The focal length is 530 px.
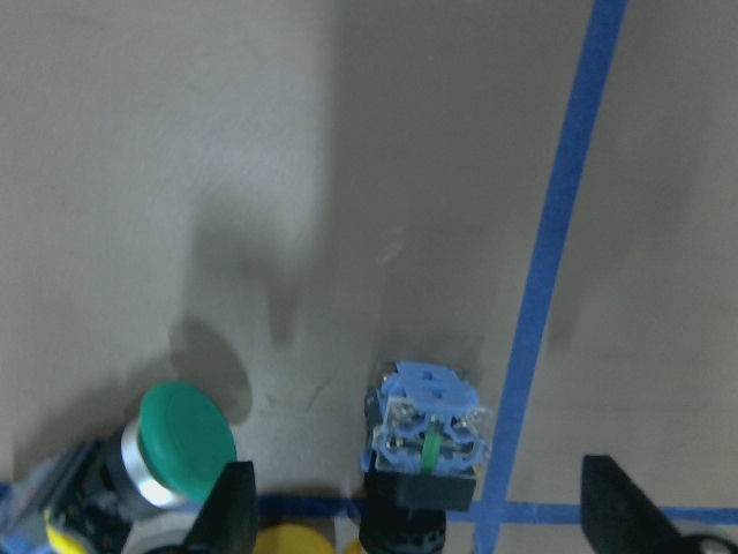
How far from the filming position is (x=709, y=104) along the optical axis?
0.167 meters

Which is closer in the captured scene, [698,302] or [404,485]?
[404,485]

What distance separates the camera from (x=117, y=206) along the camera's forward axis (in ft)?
0.523

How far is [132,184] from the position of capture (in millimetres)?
158

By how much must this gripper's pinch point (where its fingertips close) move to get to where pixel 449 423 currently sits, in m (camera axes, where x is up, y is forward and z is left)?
(0.013, 0.004, -0.011)

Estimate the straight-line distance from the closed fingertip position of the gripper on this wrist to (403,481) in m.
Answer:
0.009

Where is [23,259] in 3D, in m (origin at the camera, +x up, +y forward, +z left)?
(0.006, 0.161, 0.106)

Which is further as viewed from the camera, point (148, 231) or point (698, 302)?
point (698, 302)

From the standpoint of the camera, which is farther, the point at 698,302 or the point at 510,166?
the point at 698,302

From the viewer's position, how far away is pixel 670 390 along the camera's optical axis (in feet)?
0.657

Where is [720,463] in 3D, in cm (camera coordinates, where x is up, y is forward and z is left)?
(-7.4, 21.4, -14.0)

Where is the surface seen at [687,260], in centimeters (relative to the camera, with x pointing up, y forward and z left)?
(0.7, 18.4, -10.9)

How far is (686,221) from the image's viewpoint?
0.588 ft

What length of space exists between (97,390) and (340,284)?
0.289ft

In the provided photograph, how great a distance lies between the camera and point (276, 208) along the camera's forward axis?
16.4 centimetres

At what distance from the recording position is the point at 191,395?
170mm

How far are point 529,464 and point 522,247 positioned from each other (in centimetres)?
8.7

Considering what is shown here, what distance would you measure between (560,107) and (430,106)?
1.59 inches

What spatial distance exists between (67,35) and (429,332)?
138 millimetres

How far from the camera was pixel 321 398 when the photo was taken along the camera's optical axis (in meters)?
0.187

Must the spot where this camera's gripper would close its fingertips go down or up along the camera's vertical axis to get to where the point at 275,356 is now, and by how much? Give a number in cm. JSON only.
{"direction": "up", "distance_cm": 3.2}

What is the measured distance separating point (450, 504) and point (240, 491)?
73 millimetres

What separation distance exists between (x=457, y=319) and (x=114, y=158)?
0.387ft

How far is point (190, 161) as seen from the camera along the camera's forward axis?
157 mm

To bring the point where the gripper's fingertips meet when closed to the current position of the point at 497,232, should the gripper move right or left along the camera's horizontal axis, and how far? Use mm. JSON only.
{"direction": "right", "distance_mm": 28}
